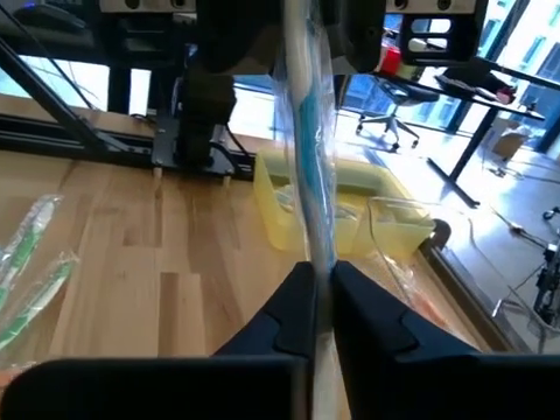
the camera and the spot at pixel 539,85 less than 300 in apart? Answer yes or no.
Yes.
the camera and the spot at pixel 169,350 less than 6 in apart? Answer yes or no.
No.
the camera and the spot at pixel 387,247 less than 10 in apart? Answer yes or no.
No.
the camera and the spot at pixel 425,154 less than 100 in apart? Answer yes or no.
No.
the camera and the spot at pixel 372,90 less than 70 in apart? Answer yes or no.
No.
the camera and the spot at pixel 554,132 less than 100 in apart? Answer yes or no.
No.
